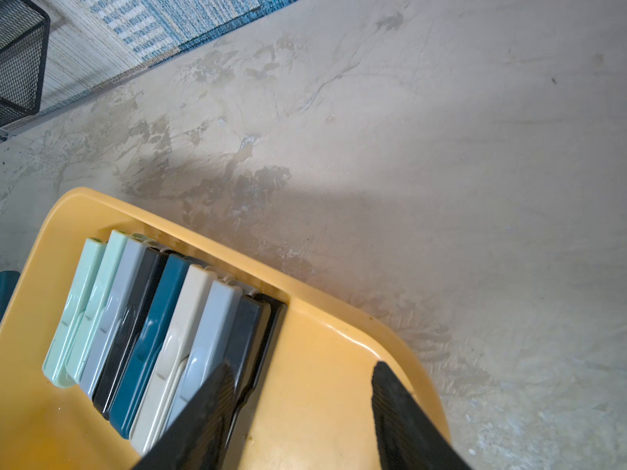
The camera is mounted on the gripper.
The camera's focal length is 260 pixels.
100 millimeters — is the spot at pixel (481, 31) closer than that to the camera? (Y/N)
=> N
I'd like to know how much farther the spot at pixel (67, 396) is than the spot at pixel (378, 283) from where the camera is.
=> 77 millimeters
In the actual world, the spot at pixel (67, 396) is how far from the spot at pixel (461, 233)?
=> 408 millimeters
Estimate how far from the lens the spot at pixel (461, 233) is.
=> 183 millimeters
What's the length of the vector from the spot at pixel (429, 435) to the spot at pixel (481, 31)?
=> 255 millimeters
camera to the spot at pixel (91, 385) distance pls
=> 227 millimeters
